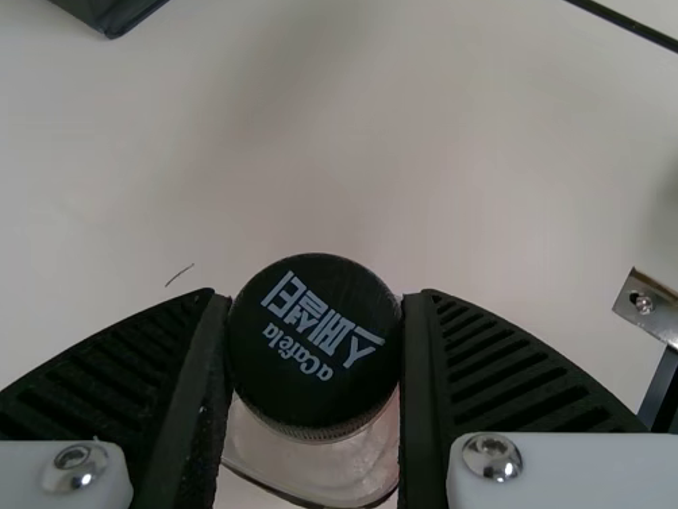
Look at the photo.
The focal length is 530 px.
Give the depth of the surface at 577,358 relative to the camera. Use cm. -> The camera is 32.7cm from the surface at 577,358.
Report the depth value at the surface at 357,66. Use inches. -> 16.6in or so.
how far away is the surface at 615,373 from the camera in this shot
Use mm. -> Roughly 324mm.
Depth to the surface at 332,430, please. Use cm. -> 11.0cm or so.
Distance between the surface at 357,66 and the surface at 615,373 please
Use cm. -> I'd say 29.2cm.
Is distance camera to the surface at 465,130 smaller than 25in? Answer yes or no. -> yes
